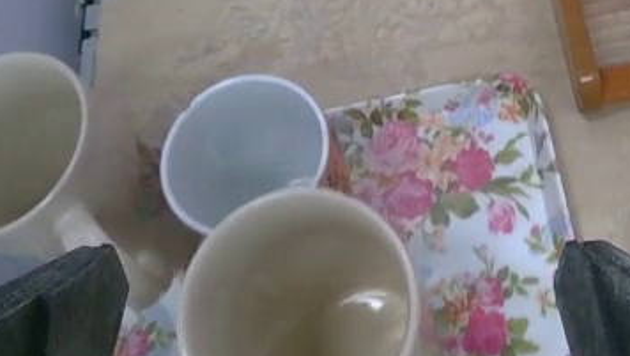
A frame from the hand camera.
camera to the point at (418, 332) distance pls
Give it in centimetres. roughly 27.0 centimetres
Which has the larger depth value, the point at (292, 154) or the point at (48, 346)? the point at (292, 154)
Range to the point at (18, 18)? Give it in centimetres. roughly 54.2 centimetres
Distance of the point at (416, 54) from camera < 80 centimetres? yes
